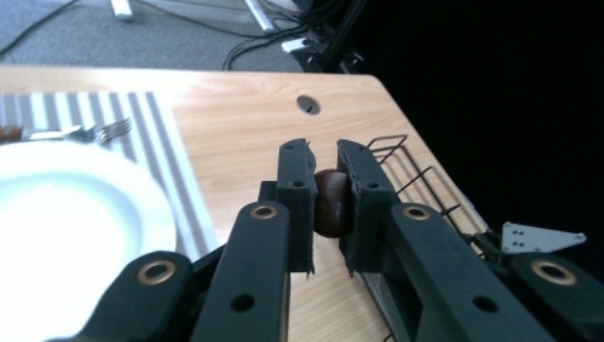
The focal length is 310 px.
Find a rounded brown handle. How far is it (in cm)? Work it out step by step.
Position in the image: (331, 200)
Edges: (333, 170), (333, 237)
Size in the image = 237 - 170 = 67 px
True size ~ 2.1 cm
Distance = focal length * true size / size in the image = 310 * 2.1 / 67 = 9.7 cm
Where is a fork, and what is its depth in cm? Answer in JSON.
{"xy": [87, 131], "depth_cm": 36.8}
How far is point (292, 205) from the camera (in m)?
0.084
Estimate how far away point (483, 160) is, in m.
1.282
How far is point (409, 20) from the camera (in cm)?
144.8
